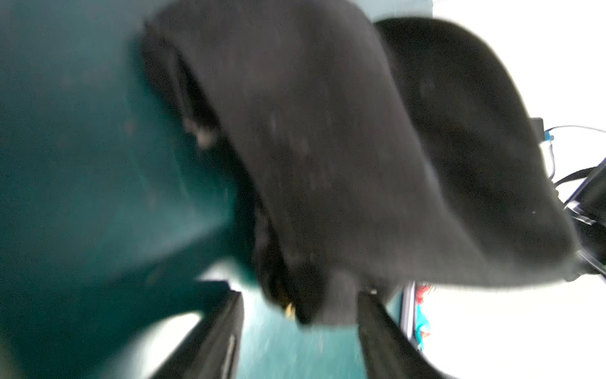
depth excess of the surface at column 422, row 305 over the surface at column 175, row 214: 0.335 meters.
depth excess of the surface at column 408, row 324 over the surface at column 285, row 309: 0.283 meters.
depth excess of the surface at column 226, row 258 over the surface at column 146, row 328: 0.022 meters.
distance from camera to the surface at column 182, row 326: 0.079 meters.
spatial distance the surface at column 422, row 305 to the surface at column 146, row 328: 0.479 meters.
